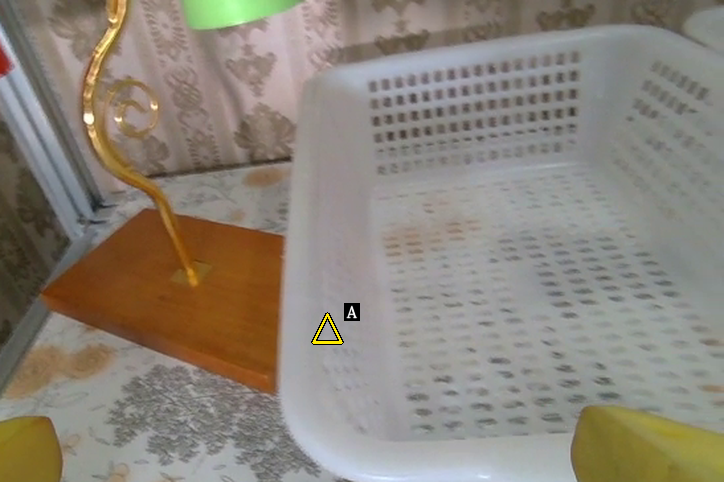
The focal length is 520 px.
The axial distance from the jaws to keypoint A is 4.4 inches.
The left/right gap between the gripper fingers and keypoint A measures 0.3 inches to the right.
